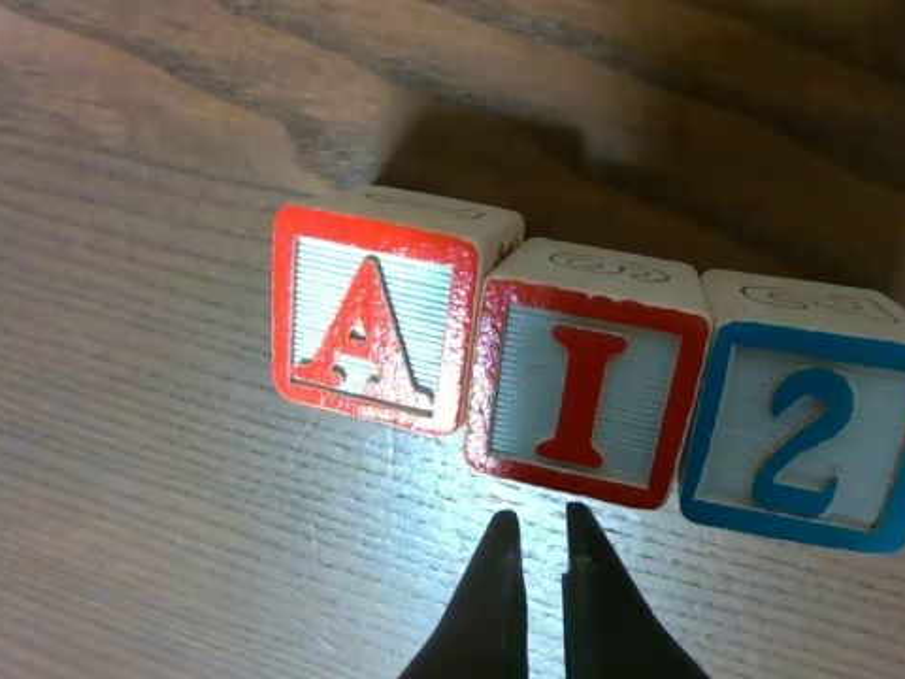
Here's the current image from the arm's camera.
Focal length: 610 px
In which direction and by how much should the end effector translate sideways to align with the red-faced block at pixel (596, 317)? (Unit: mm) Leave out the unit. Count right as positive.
9
